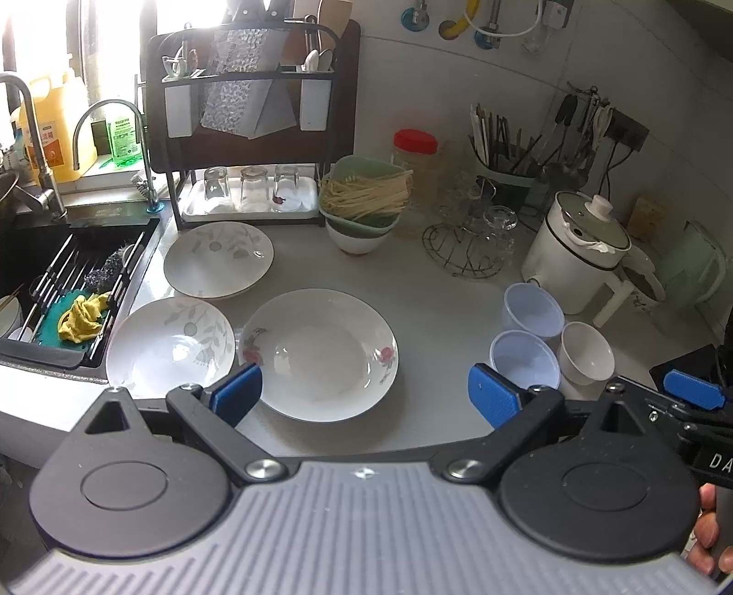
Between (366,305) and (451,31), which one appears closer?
(366,305)

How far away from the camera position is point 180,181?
0.584 meters

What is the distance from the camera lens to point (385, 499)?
52mm

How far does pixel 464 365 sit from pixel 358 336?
16.3 cm

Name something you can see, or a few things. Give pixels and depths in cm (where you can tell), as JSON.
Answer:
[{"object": "dish rack", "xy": [250, 137], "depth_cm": 52.1}, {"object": "counter", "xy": [440, 293], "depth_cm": 58.3}, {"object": "sink", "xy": [60, 275]}]

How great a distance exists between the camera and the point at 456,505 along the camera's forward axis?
0.049 m

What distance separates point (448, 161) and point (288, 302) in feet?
1.450

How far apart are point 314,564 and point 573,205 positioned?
645 millimetres

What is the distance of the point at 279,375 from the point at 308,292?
0.127 m

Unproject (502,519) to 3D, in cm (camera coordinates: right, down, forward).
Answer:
(2.3, 3.9, 4.5)

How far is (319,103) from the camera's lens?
0.492m

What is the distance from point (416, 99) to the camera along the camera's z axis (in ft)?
2.109

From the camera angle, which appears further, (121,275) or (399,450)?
(121,275)

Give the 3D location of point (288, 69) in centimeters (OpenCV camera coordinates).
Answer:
(-12.3, -34.2, 45.1)

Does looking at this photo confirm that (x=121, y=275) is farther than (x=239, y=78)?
Yes

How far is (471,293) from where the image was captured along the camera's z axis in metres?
0.597

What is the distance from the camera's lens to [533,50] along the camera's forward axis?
1.825ft

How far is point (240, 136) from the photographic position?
1.744ft
